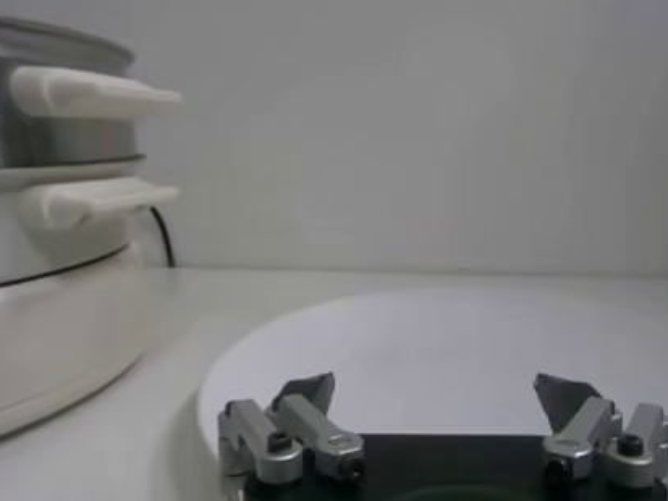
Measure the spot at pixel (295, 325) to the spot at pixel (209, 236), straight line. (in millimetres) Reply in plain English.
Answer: Taking depth into account, the spot at pixel (295, 325) and the spot at pixel (209, 236) are 300 mm apart.
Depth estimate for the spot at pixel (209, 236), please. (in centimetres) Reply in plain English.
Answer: Seen from the camera, the spot at pixel (209, 236) lies at a depth of 66.8 cm.
